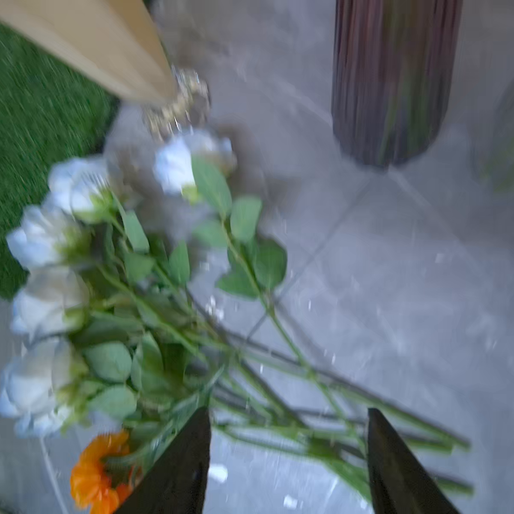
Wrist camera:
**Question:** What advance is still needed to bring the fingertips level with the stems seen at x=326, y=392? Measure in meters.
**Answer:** 0.129 m

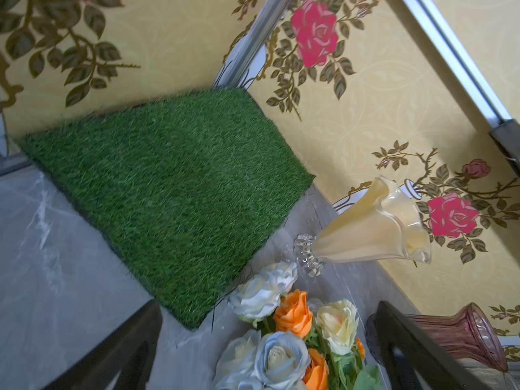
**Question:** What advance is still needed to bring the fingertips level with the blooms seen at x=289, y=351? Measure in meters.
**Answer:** 0.102 m

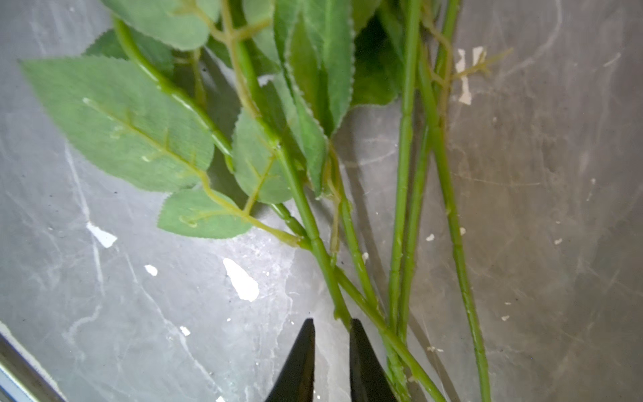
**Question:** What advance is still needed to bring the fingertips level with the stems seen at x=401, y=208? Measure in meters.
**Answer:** 0.041 m

